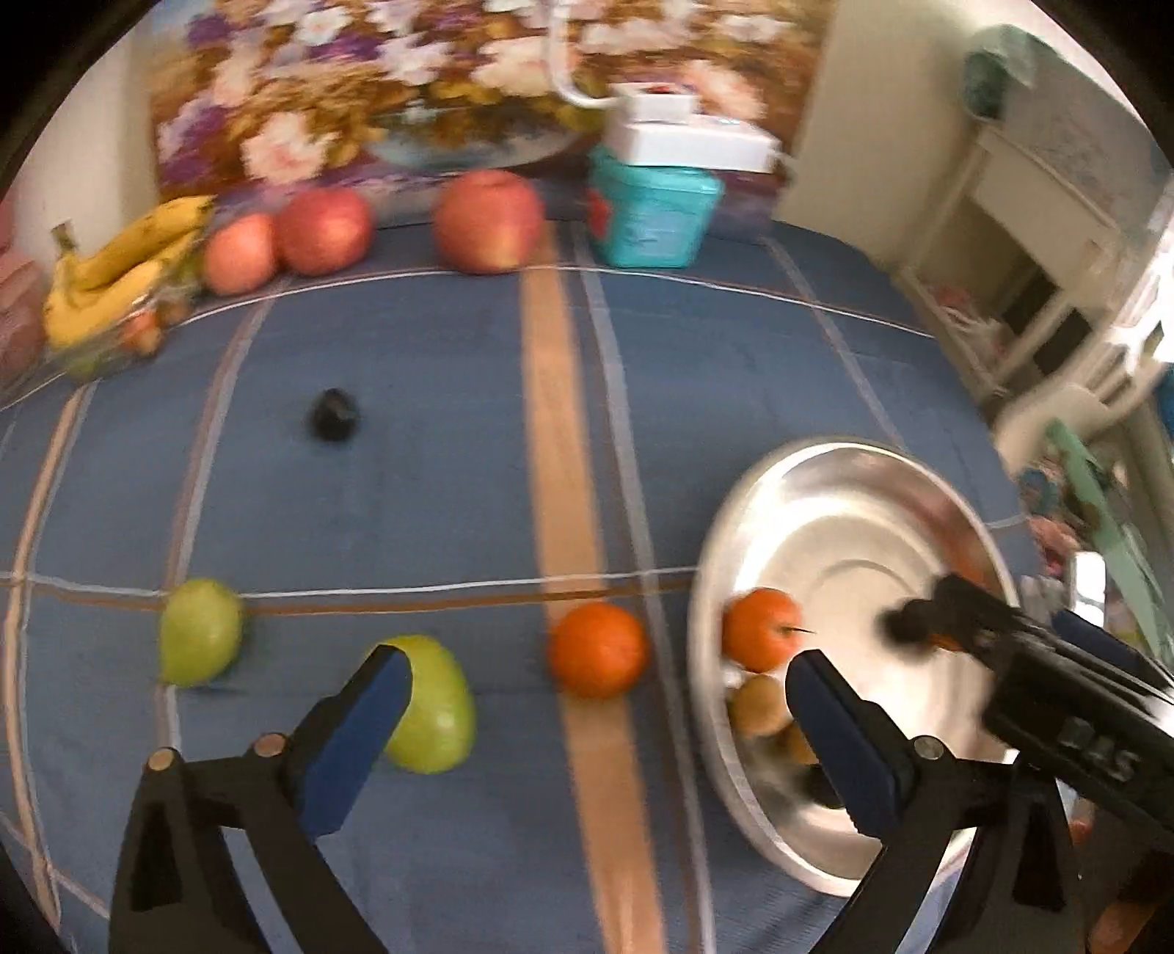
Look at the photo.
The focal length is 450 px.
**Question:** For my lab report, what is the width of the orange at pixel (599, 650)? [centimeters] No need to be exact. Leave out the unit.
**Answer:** 4

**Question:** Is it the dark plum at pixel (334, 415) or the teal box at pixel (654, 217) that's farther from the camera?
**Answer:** teal box

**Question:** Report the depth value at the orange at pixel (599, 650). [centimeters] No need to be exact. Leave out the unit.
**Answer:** 15

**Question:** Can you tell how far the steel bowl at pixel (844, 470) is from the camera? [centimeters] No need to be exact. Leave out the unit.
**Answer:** 22

